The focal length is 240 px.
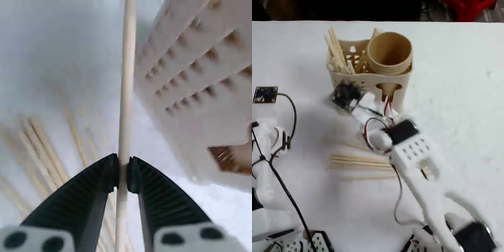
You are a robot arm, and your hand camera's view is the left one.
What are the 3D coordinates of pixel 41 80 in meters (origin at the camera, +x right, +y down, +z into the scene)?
(-0.071, -0.038, 0.202)

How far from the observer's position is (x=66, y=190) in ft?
0.34

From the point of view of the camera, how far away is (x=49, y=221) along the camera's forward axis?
0.09 meters

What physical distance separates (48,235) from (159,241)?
0.04 m

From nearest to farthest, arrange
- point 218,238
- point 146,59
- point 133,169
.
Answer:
point 218,238 < point 133,169 < point 146,59

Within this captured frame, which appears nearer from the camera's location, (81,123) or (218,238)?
(218,238)

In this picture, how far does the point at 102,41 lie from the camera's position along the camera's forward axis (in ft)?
0.69

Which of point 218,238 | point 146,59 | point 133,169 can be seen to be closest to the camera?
point 218,238

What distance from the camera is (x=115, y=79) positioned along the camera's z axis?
21.3 centimetres

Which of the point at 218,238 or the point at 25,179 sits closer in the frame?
the point at 218,238

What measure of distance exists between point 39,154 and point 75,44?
0.10 meters

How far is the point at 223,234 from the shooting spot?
0.247 ft

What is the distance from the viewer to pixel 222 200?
0.23 meters

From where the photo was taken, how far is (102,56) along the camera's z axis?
210mm

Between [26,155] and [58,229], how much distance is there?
0.435 feet

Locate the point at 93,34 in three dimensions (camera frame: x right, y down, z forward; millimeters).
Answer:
(-29, -80, 208)

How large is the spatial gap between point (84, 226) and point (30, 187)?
13.3cm

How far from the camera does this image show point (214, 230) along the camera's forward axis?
7.7 cm

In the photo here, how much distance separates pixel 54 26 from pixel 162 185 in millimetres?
167

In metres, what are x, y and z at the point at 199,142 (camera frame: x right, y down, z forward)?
(0.057, 0.013, 0.182)

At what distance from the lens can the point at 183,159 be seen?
222 mm
